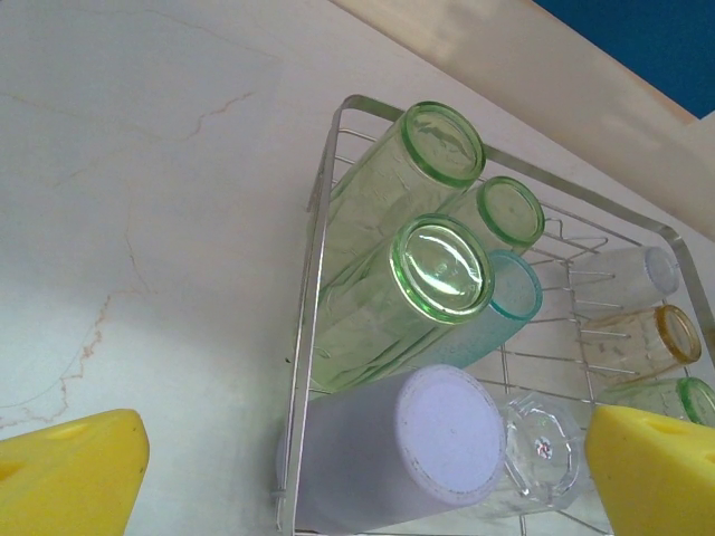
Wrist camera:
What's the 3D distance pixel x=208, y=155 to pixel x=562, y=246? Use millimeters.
420 millimetres

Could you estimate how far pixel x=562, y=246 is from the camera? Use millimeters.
539 millimetres

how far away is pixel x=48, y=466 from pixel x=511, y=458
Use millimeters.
234 millimetres

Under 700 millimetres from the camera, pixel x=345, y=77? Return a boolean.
True

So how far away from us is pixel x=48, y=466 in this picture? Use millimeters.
68 millimetres

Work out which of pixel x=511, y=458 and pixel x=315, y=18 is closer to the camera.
Pixel x=511, y=458

